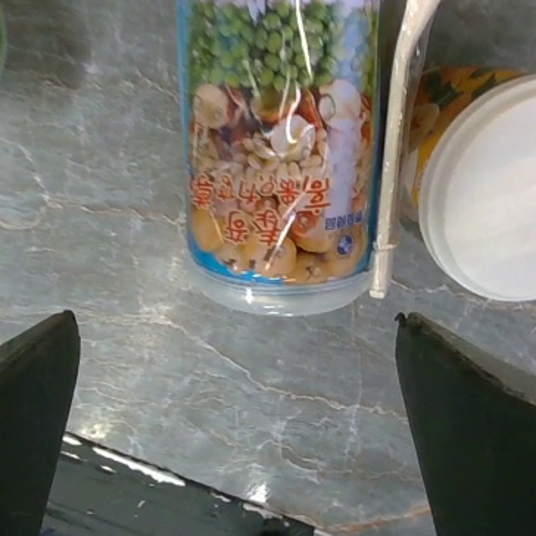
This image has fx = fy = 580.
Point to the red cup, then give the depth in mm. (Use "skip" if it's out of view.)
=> skip
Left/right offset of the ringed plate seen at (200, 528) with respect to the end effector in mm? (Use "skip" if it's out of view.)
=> skip
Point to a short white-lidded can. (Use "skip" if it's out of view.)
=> (533, 186)
